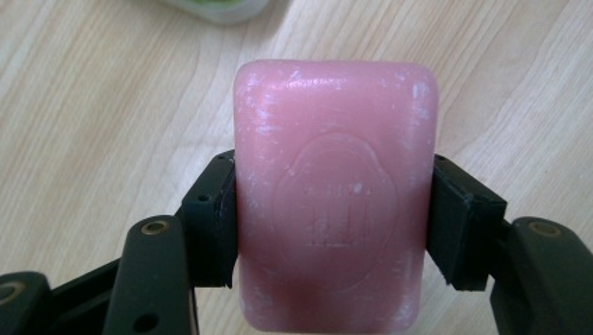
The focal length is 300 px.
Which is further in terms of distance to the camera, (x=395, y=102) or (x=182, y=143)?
(x=182, y=143)

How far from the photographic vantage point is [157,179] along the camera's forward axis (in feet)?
0.513

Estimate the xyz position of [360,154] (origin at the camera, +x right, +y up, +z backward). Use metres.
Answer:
(0.014, 0.003, -0.067)

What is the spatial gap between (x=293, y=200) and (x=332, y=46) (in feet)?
0.324

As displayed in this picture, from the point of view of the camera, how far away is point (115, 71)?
149mm

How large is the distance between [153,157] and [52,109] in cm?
5.7

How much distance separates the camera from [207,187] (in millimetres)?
74

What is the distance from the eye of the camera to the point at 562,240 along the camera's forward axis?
6.2 cm

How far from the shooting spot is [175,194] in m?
0.157

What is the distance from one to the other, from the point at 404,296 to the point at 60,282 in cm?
18.3

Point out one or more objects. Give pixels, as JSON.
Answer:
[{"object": "green soap dish", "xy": [216, 7]}]

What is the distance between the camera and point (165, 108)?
151 mm

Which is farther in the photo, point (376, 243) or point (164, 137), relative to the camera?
point (164, 137)

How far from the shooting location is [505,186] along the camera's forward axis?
152 mm

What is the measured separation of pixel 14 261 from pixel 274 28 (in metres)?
0.187

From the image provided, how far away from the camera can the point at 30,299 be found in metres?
0.051

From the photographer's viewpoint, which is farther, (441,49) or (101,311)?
(441,49)

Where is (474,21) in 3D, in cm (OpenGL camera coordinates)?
(8.3, 6.8, -14.0)
